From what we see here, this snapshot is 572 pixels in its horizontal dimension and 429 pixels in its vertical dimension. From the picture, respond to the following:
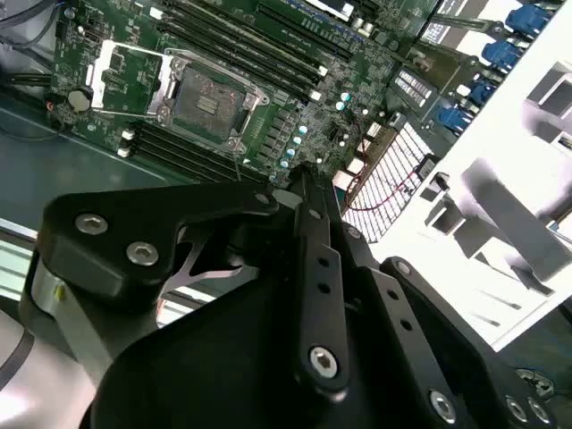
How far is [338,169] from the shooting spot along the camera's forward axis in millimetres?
348

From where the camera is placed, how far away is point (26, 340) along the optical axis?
40.1cm

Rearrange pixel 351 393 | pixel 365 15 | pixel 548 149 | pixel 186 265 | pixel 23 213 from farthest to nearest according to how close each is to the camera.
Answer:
pixel 548 149, pixel 365 15, pixel 23 213, pixel 186 265, pixel 351 393

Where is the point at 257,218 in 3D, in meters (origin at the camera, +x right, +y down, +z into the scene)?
(-0.009, 0.002, 0.113)

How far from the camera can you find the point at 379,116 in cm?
33.5

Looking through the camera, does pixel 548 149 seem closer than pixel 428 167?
No

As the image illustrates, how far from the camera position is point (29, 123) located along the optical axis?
1.130 ft

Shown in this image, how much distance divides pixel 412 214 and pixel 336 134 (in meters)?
0.153

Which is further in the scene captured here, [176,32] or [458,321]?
[176,32]

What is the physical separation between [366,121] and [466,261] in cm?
24.3

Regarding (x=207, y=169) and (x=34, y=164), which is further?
(x=207, y=169)

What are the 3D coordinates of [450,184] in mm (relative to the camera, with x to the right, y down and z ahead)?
(98, -16, 209)

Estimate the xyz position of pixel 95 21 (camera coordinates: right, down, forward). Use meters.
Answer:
(-0.165, -0.165, 0.304)

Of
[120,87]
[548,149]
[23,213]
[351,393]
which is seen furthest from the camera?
[548,149]

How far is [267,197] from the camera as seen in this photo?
0.399 ft

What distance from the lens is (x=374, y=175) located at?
0.321 metres

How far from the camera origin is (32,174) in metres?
0.292

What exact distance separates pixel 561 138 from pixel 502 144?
4.8cm

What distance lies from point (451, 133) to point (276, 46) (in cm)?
17.2

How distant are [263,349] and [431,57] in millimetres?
256

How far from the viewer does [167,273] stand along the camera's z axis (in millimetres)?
74

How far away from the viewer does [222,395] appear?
5.9 cm
